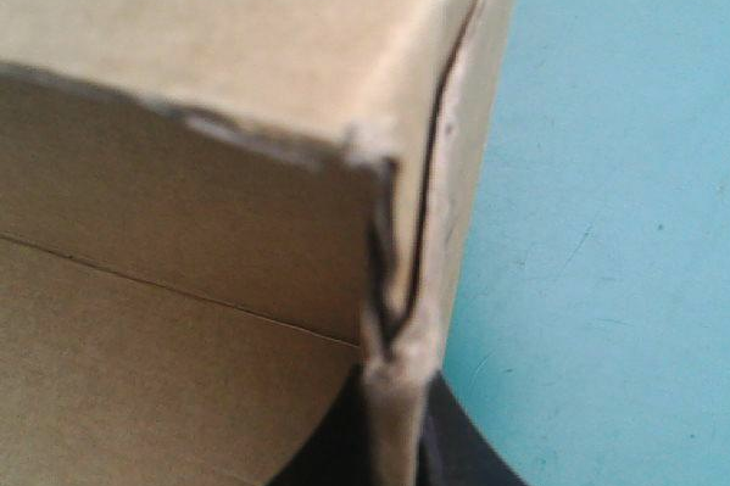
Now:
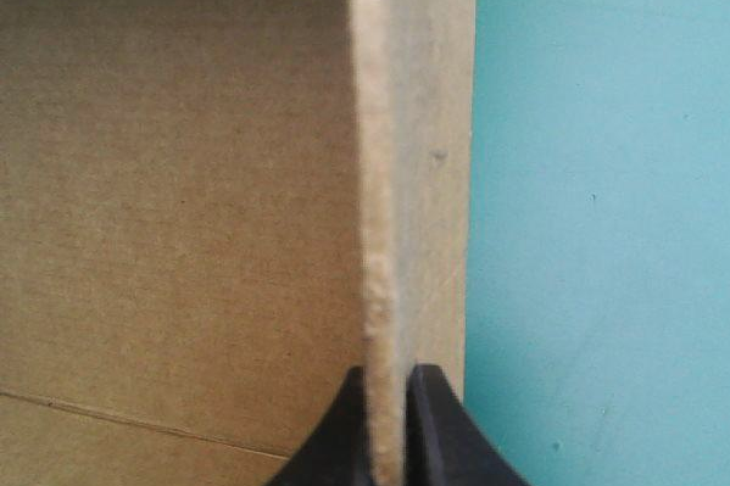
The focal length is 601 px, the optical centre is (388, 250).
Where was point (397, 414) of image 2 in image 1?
moved
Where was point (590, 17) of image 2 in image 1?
out of view
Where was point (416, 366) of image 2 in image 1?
moved
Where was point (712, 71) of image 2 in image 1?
out of view
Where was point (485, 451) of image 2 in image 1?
on the gripper
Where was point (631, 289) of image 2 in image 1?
out of view
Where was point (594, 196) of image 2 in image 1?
out of view
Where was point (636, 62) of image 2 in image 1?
out of view
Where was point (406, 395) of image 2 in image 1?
on the gripper
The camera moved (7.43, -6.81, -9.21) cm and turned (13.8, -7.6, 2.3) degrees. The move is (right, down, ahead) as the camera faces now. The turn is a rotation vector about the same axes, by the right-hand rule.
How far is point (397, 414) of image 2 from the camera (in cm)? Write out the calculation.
Match in image 1: it moved, so can't triangulate
Estimated depth ≈ 9.6 cm
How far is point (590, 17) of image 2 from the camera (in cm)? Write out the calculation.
Match in image 1: out of view, so can't triangulate
Estimated depth ≈ 48.1 cm
